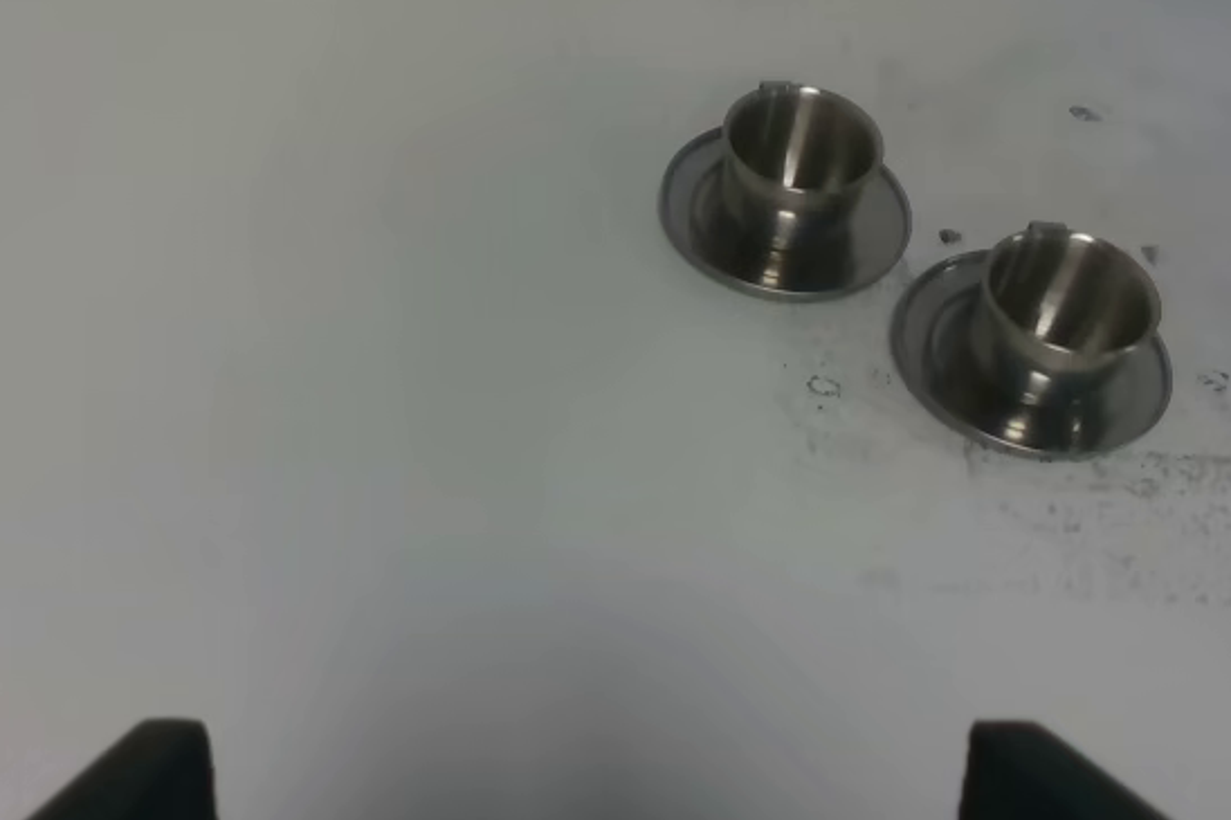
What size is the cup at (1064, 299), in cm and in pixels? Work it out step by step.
Actual size ≈ 6.0 cm
Edge pixels: (984, 372), (1119, 250)
Size in the image = √((1119 - 984)² + (372 - 250)²) = 182 px
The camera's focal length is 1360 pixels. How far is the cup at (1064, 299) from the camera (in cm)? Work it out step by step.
Distance from the camera = focal length × actual size / size in the image = 1360 × 6.0 / 182 = 44.8 cm
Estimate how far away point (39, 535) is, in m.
0.412
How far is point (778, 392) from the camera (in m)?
0.468
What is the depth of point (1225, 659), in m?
0.412
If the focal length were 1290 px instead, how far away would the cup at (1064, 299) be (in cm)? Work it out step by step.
Distance from the camera = focal length × actual size / size in the image = 1290 × 6.0 / 182 = 42.5 cm
